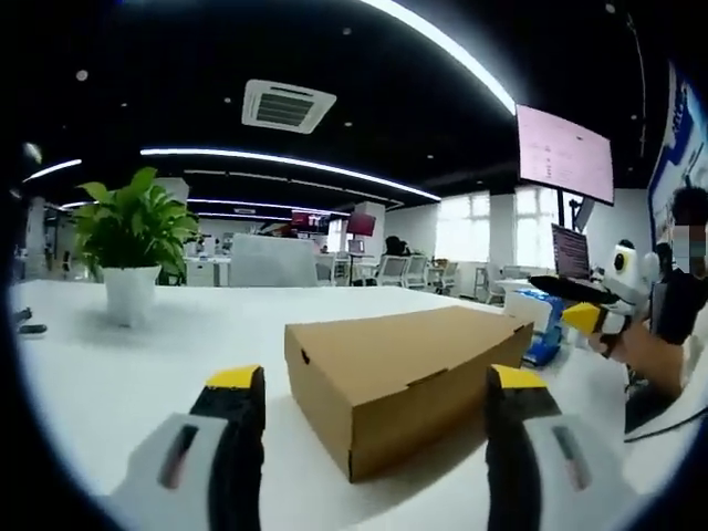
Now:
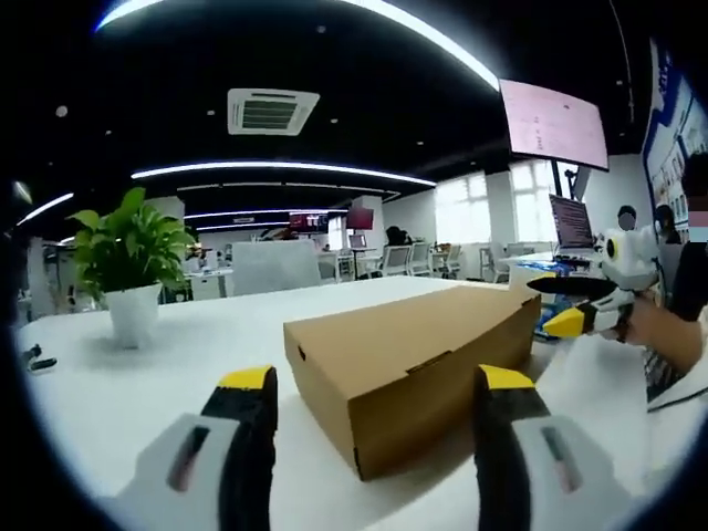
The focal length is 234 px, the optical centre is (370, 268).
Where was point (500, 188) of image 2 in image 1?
[503, 210]
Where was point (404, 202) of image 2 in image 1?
[406, 213]
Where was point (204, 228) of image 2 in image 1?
[205, 214]
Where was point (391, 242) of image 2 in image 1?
[389, 252]
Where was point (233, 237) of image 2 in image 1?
[233, 226]
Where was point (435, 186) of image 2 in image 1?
[439, 201]
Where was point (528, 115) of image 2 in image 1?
[540, 143]
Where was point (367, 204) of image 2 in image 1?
[370, 210]
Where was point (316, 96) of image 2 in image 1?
[333, 98]
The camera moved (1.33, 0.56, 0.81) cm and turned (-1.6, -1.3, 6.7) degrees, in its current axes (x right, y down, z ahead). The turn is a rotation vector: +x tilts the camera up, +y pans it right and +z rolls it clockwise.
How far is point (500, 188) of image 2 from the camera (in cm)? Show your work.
Same point in image 1: (503, 210)
Lens distortion: too large to triangulate
Depth by eye ≈ 431.2 cm
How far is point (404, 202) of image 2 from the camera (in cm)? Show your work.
Same point in image 1: (406, 213)
Lens distortion: small
Without the rotation = (406, 213) rotated by (1.6, 1.3, -6.7) degrees = (405, 202)
Shift in x = 405 − 404 = 1 px, too small to triangulate
Depth by eye ≈ 614.1 cm
